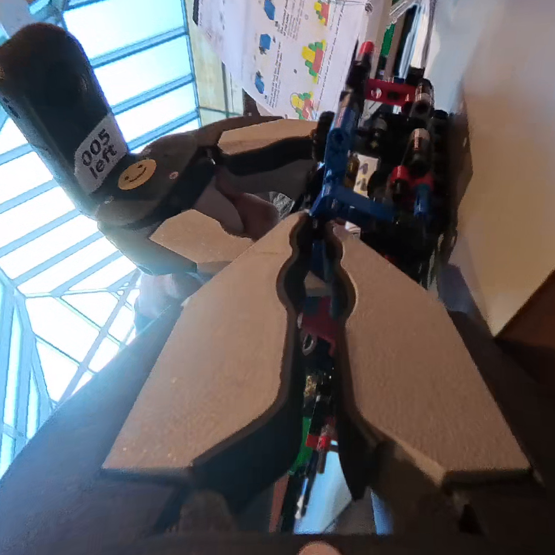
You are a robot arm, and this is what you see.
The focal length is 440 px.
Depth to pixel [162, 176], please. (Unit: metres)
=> ~0.254 metres
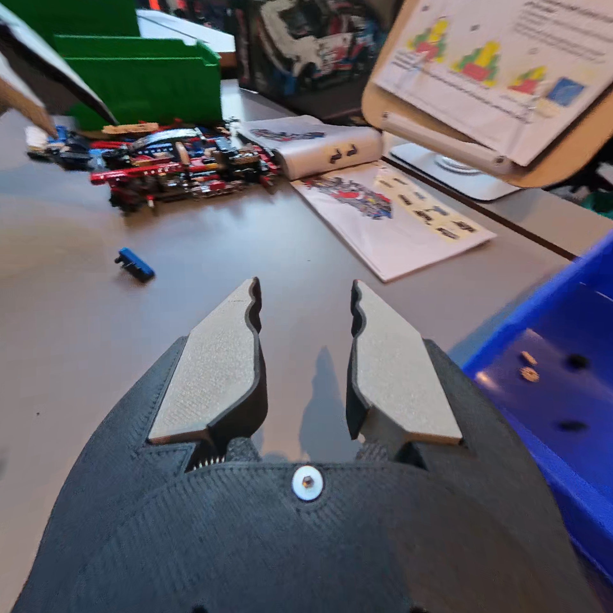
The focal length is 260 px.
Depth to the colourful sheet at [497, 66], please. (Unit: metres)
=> ~0.338 metres
